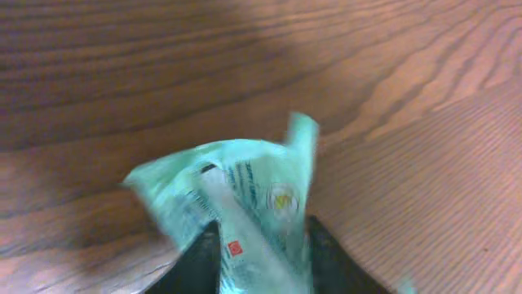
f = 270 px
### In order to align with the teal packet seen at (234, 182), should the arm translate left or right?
left

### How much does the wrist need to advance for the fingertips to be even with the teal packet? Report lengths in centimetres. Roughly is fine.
4

